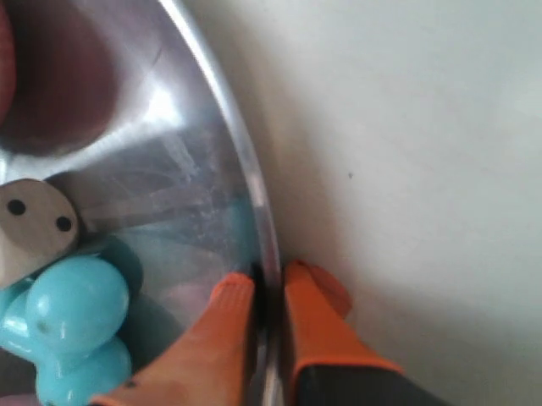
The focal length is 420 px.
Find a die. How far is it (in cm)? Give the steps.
Pixel: (34, 223)
Opposite edges: (40, 181), (40, 268)
Size in pixels = 268 - 181 = 87 px
Physical size ≈ 2.7 cm
Distance from the camera = focal length × physical size / size in pixels = 420 × 2.7 / 87 = 13.0 cm
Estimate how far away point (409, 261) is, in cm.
10.3
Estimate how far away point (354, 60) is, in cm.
9.6
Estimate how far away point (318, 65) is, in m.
0.10
